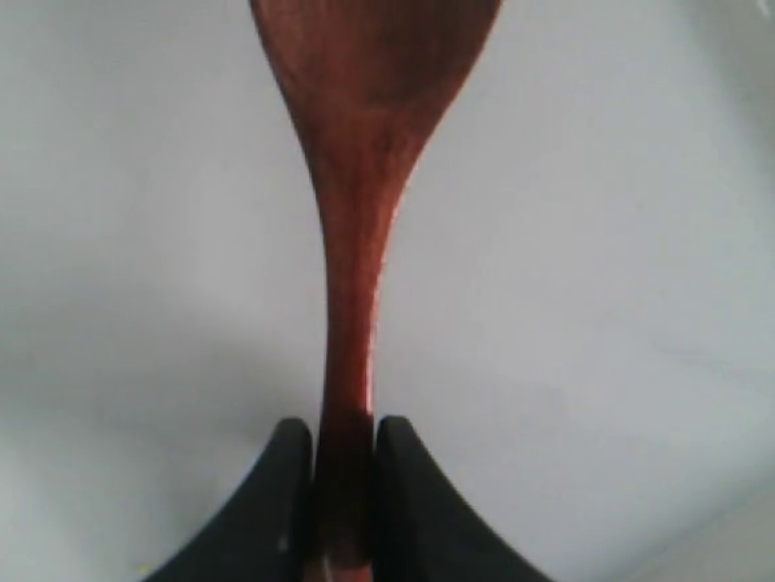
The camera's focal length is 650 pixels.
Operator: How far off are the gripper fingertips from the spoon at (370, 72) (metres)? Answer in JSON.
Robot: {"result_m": 0.068}
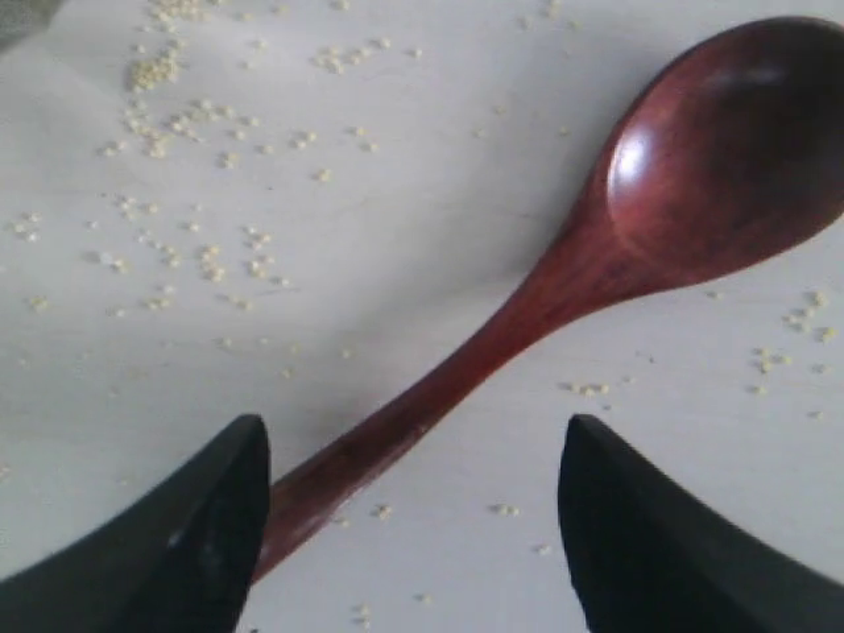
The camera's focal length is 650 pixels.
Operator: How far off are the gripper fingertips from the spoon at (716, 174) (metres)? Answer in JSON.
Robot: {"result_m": 0.078}
